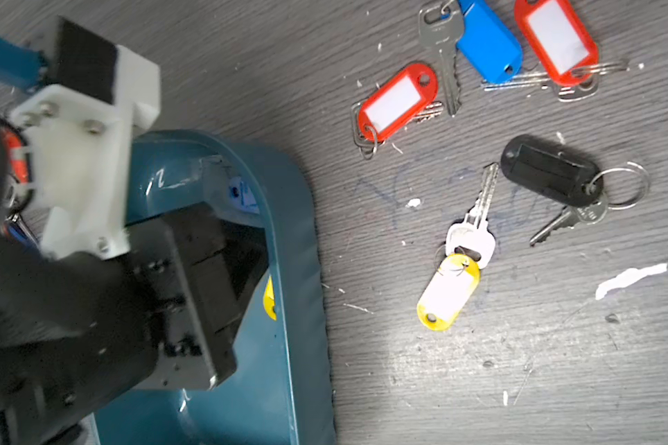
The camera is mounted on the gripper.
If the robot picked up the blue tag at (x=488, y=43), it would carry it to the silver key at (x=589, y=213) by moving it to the right in the frame.
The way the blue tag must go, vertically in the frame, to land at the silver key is down.
